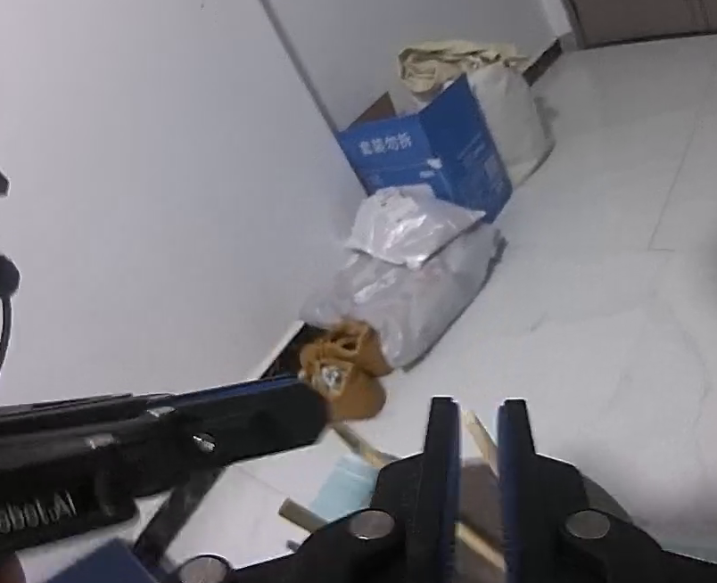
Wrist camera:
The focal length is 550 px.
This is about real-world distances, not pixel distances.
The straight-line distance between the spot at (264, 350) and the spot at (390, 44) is 0.93 metres.
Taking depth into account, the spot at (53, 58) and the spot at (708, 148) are 1.54 metres apart.
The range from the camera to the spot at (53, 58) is 0.89 metres.
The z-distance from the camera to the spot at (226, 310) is 1.22 metres.
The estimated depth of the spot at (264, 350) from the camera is 1.30 metres.
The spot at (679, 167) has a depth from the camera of 1.18 metres.
